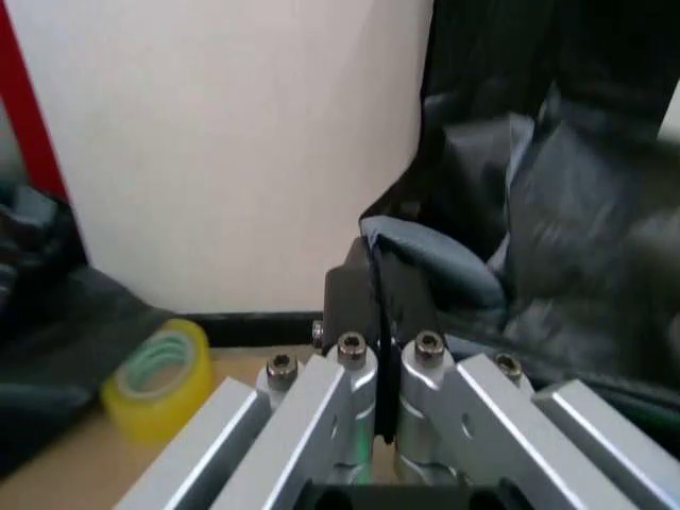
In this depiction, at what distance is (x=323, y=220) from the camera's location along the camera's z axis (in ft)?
1.647

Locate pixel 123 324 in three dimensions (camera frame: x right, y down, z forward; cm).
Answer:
(-28.1, 6.5, 44.8)

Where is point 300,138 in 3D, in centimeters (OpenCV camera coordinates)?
(-5.1, -11.8, 45.5)

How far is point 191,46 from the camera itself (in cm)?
40.9

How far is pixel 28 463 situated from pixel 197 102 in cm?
36.0

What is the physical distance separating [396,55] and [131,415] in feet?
1.448

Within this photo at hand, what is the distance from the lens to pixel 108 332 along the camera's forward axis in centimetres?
43.5

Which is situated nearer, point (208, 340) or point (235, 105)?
point (235, 105)

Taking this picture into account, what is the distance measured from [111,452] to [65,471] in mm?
43

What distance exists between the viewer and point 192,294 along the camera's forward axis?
555 mm

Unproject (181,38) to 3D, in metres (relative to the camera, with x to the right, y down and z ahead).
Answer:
(-0.187, -0.196, 0.406)

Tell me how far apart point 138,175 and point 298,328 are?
0.291m

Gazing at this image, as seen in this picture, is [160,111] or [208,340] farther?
[208,340]

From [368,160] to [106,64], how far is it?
33.6 cm

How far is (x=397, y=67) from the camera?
0.420 metres

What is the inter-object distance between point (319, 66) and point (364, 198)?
14.4 centimetres

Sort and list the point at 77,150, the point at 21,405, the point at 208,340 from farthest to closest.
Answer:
1. the point at 208,340
2. the point at 77,150
3. the point at 21,405

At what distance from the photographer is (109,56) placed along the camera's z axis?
1.352 ft

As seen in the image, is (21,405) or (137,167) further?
(137,167)

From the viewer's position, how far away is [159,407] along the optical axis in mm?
390

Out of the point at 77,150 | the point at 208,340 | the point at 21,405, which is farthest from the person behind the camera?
the point at 208,340

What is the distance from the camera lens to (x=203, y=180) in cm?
47.7

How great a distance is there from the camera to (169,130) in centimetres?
44.9
